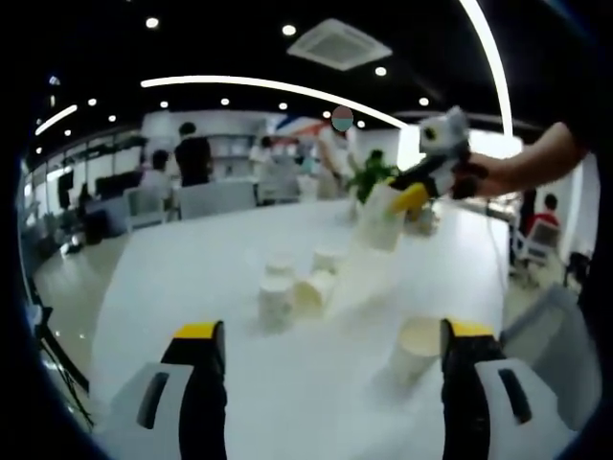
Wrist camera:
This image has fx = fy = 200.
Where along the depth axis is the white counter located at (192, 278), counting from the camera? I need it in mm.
It's 411 millimetres away.
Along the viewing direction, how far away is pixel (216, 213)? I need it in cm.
100.7 centimetres.
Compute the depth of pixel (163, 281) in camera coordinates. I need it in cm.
It's roughly 37.3 centimetres from the lens.
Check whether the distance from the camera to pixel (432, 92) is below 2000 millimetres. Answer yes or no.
no
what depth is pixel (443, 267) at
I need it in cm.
Estimated at 53.5 centimetres.
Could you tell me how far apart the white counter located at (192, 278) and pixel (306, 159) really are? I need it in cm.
approx 509.2 centimetres
